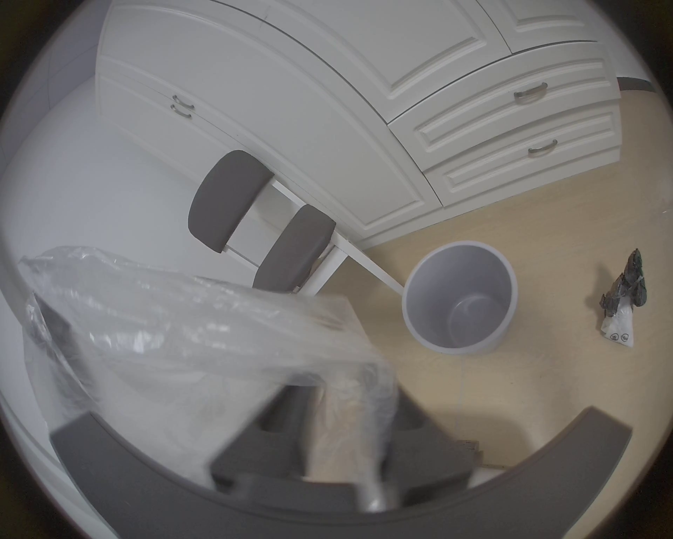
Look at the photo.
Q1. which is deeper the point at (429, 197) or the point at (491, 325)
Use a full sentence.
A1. Of the point at (429, 197) and the point at (491, 325), the more distant from the viewpoint is the point at (429, 197).

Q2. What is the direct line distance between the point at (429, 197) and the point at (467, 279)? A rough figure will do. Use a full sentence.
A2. In the real scene, the point at (429, 197) and the point at (467, 279) are separated by 13 inches, point to point.

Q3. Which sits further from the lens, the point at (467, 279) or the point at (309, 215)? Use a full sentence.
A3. Checking the point at (309, 215) against the point at (467, 279), the farther from the camera turns out to be the point at (309, 215).

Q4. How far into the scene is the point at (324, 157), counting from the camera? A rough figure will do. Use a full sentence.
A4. The distance between the lens and the point at (324, 157) is 22 inches.

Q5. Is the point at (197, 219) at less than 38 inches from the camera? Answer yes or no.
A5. yes

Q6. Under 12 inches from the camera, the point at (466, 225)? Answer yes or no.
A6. no

